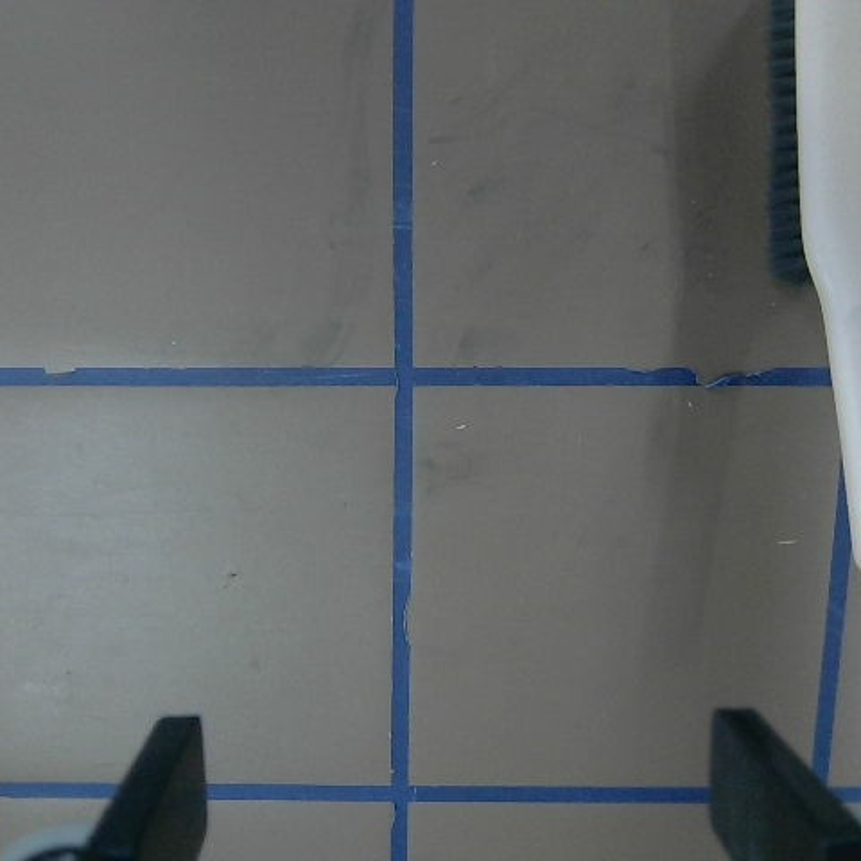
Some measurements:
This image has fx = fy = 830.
Prompt: To aim straight at the white brush handle at (840, 34), how far up or down in the gripper frame should the gripper travel (millimetres)?
Response: Up: 211 mm

Prompt: Depth estimate for the white brush handle at (840, 34), please. (in millimetres)
Response: 359 mm

